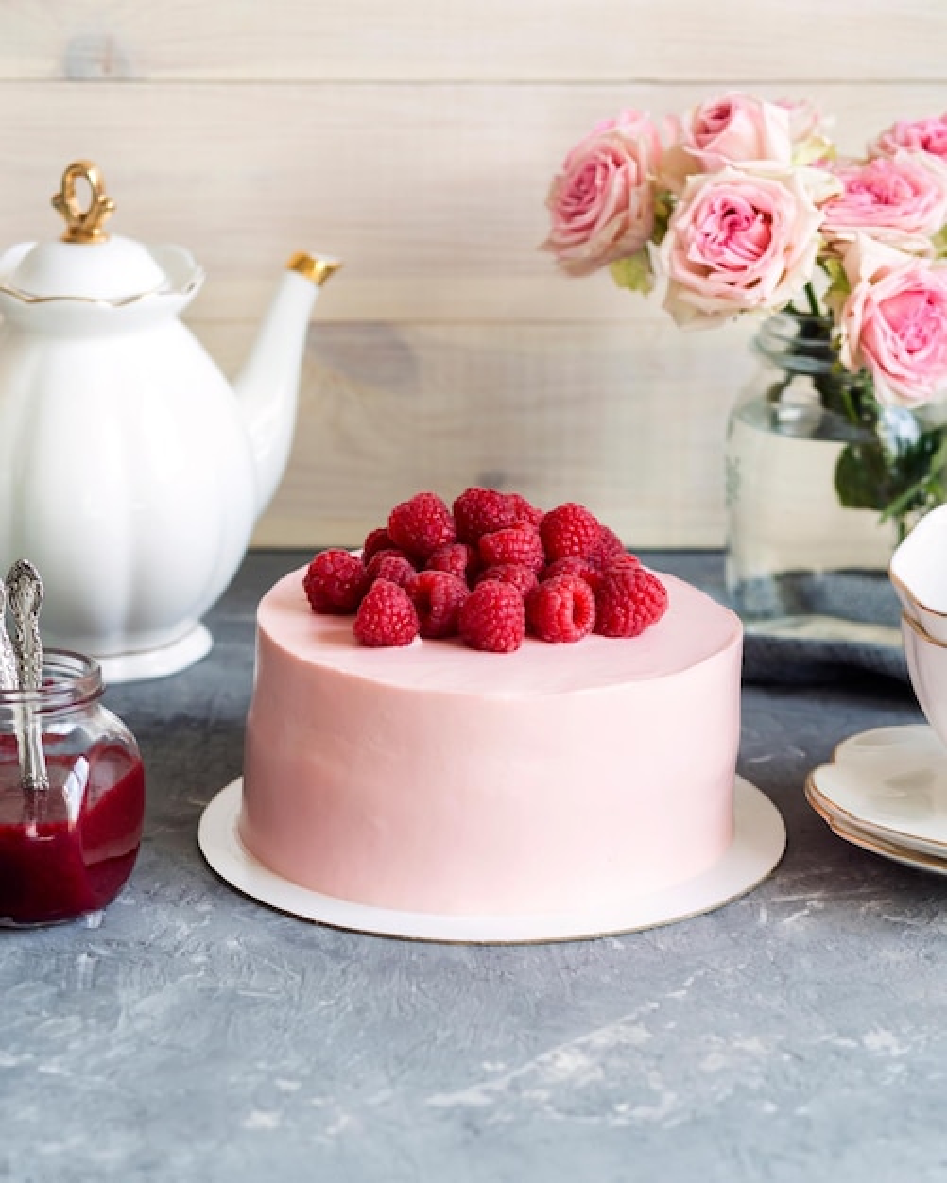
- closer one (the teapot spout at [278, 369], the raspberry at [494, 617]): raspberry
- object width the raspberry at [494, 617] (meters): 0.021
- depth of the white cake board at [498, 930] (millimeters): 874
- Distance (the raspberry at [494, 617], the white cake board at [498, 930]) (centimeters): 10.0
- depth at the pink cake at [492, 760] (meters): 0.872
